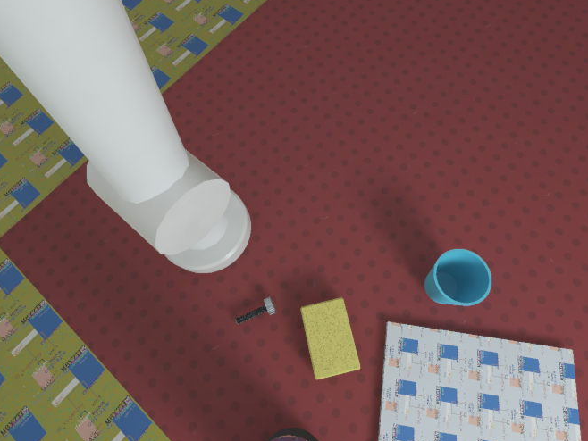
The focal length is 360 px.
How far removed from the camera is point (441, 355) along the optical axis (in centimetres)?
46.5

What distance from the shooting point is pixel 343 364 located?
451mm

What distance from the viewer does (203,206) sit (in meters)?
0.39

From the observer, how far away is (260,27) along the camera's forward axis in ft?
2.24

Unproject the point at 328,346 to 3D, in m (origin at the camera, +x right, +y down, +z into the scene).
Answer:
(0.044, 0.159, 0.459)

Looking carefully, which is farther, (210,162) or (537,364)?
(210,162)

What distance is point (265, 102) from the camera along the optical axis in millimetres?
626

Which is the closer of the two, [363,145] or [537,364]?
[537,364]

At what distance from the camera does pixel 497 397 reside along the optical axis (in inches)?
17.48

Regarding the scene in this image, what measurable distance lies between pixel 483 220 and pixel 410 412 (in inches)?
11.26

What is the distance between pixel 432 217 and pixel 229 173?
1.078ft

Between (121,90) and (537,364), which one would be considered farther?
(537,364)

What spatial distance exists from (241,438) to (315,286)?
0.21 metres

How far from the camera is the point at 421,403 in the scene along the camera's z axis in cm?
45.1

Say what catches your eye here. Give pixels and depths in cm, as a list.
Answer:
- sponge (330, 338): 46.2 cm
- book (476, 403): 44.4 cm
- bolt (259, 311): 50.0 cm
- cup (458, 278): 48.8 cm

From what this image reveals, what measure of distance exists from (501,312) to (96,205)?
0.63m

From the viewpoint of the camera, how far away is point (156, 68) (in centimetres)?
151.0

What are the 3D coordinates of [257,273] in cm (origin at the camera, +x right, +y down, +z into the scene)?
(-5.3, 7.7, 53.3)
